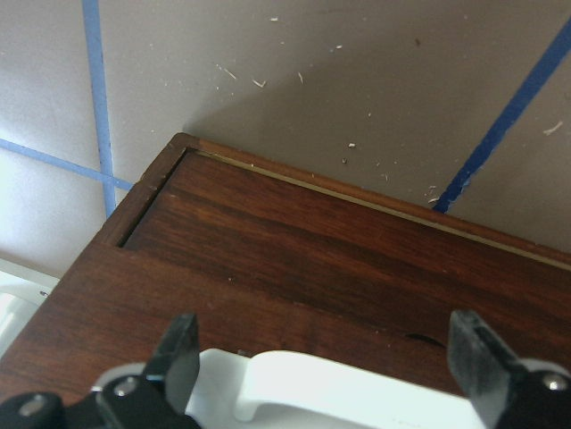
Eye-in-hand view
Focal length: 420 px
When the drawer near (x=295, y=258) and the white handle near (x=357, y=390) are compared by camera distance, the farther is the drawer.
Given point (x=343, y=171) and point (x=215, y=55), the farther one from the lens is point (x=343, y=171).
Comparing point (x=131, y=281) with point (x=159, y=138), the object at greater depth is point (x=159, y=138).
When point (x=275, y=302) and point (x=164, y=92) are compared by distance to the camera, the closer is point (x=275, y=302).
